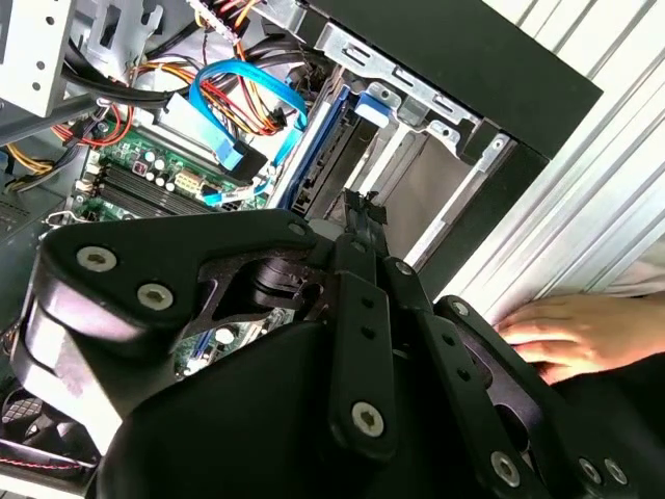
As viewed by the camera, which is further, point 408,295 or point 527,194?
point 527,194

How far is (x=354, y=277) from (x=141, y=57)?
0.841ft

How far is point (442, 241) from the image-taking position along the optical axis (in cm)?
21.5

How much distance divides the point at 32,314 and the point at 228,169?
0.098 metres

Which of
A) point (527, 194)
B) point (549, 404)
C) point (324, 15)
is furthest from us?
point (527, 194)

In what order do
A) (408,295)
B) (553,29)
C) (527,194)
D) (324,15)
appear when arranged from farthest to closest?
(527,194) → (553,29) → (324,15) → (408,295)

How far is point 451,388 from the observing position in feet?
0.261

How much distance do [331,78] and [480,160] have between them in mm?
123

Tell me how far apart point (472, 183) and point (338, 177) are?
0.068 m

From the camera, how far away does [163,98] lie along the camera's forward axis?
0.286 metres

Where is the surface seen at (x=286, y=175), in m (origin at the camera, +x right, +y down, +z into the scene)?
(-0.024, -0.040, 0.225)

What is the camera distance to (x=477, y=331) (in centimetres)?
11.4

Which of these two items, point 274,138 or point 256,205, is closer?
point 274,138

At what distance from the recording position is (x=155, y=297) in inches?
2.82

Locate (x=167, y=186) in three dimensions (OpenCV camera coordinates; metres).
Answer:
(-0.140, -0.052, 0.351)

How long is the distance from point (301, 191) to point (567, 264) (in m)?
0.337

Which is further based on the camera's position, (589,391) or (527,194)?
(589,391)

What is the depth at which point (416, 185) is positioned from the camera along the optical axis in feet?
1.084

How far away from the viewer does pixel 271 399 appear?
6.9 cm

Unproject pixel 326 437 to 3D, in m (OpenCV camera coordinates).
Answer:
(-0.001, 0.028, 0.061)

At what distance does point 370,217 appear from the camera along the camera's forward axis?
6.05 inches

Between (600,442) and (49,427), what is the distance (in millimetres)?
407

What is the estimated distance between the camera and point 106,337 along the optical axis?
0.067 m
